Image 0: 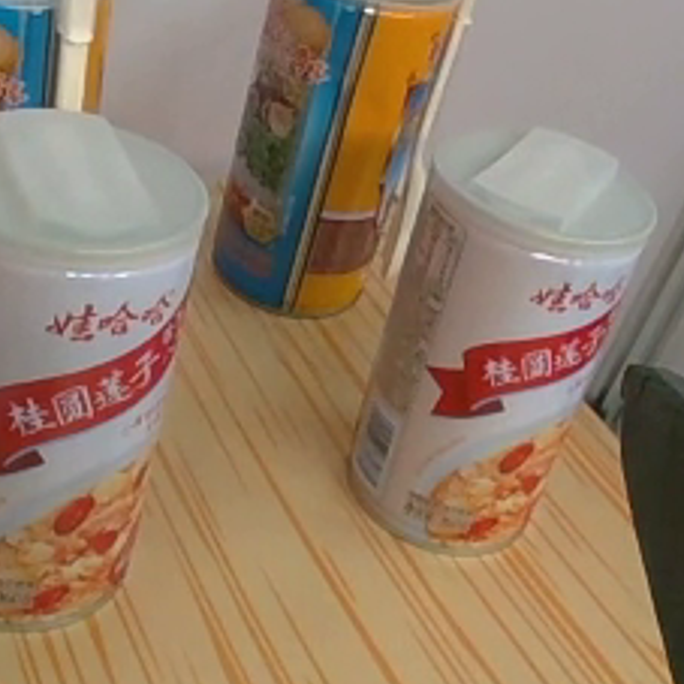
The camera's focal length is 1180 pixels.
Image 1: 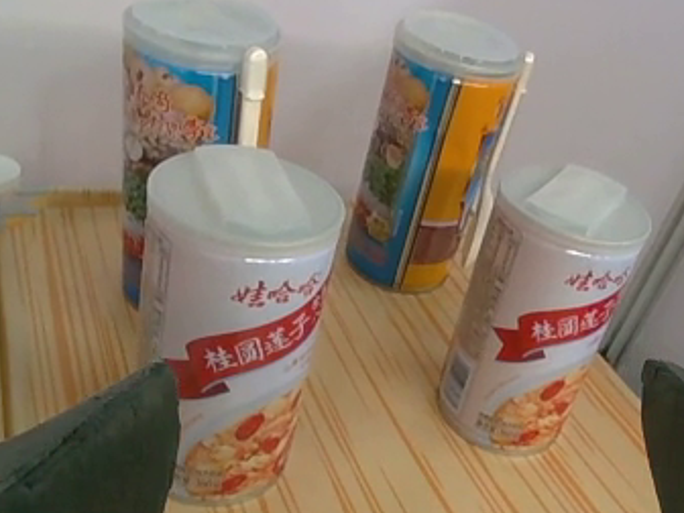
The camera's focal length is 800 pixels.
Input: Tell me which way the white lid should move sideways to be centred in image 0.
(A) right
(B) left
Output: (A)
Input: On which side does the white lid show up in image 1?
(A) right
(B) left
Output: (A)
